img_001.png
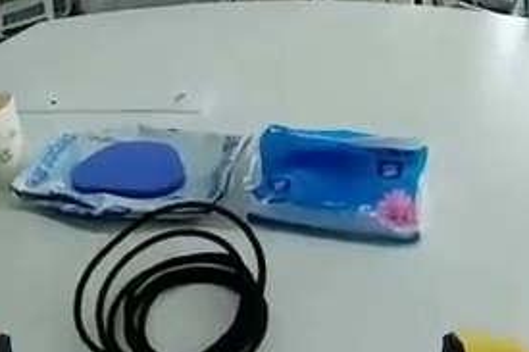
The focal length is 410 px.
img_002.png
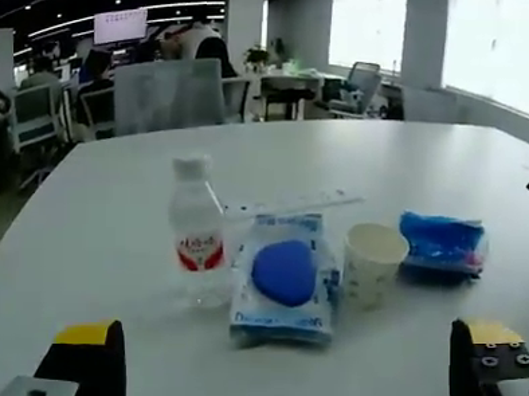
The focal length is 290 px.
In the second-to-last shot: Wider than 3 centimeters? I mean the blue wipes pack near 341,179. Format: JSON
{"result": true}

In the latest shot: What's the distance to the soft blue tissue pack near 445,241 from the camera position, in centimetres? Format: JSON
{"result_cm": 35.4}

